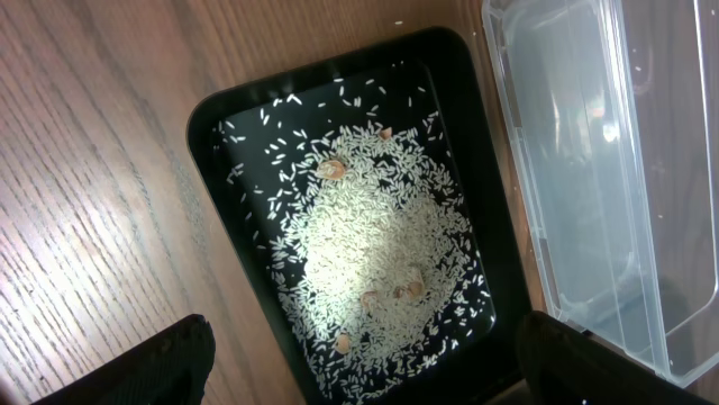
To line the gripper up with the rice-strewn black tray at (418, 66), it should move 4.3 cm to the right and 4.3 cm up.
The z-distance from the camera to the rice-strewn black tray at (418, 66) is 27.7 cm.
